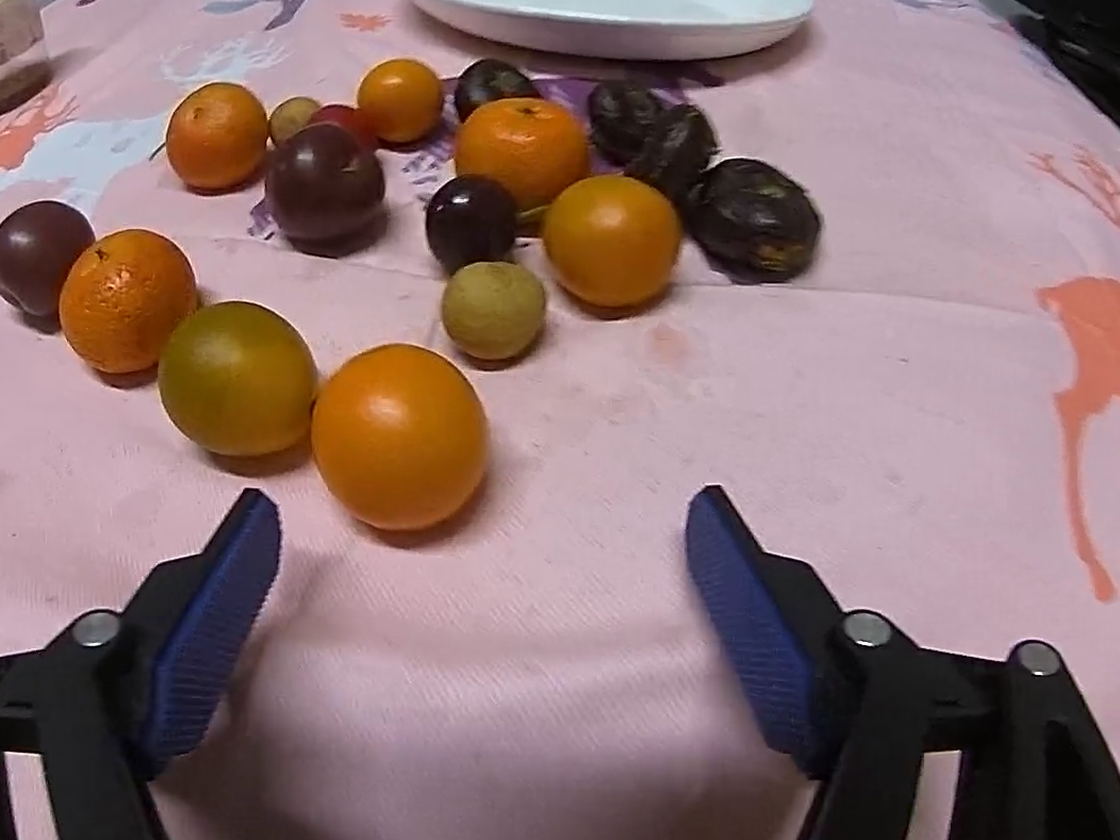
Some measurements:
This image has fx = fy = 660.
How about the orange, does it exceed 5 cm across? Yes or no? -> No
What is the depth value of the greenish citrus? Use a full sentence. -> The camera sees the greenish citrus at a depth of 13.7 cm.
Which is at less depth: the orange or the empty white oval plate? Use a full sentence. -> Comparing how far the orange and the empty white oval plate are from the camera, the nearer is the orange.
